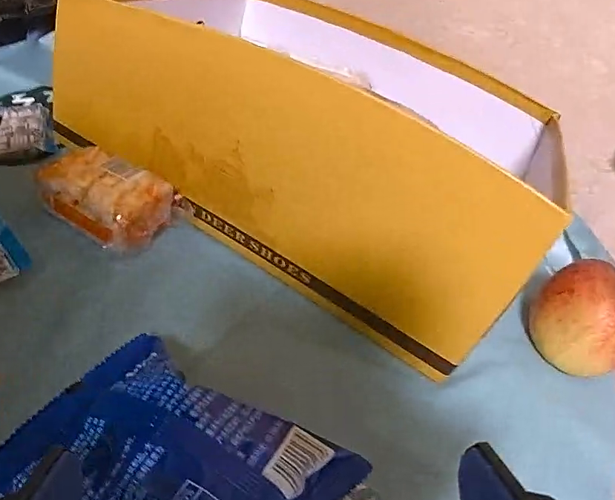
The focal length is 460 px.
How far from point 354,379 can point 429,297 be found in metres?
0.05

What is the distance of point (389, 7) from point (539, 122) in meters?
0.22

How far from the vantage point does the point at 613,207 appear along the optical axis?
0.43 m

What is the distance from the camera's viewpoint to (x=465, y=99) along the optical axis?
360 millimetres

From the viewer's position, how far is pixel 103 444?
0.12 meters

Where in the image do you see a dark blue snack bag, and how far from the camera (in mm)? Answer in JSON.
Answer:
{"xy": [189, 480], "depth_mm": 115}

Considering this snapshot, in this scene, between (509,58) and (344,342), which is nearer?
(344,342)

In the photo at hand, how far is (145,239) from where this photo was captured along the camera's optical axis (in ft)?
0.80

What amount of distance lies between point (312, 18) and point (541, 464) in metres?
0.40

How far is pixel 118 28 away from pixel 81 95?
63 millimetres

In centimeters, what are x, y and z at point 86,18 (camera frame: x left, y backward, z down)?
(12.9, -23.1, -14.8)

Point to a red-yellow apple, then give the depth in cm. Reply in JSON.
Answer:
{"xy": [585, 317], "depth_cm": 23.7}

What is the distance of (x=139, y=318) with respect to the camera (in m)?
0.21

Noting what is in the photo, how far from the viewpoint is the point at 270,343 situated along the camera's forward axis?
21.8 cm

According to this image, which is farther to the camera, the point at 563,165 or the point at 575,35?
the point at 575,35

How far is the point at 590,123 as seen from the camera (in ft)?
1.32

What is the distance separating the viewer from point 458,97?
36.2 cm

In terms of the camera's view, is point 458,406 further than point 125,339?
Yes

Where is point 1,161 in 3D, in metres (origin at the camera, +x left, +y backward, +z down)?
(0.215, -0.271, -0.072)
